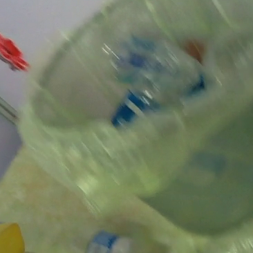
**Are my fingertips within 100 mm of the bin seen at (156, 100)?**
no

